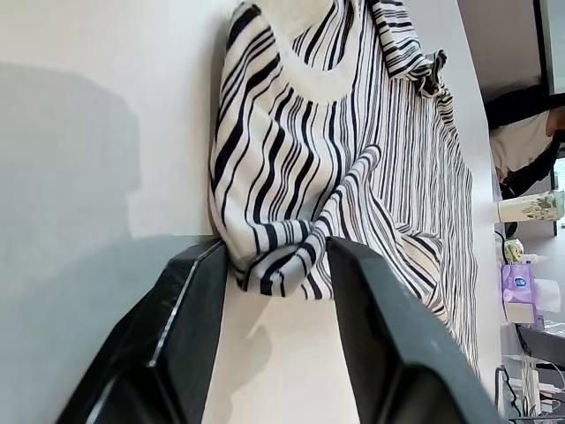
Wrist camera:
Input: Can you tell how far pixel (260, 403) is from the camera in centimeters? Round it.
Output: 11
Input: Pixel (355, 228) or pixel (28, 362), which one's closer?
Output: pixel (28, 362)
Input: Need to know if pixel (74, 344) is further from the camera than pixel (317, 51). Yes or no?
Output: No.
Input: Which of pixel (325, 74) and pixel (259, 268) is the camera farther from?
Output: pixel (325, 74)
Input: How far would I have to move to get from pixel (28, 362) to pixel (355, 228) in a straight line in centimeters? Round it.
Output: 14
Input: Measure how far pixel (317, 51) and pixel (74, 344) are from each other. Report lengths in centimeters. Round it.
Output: 16
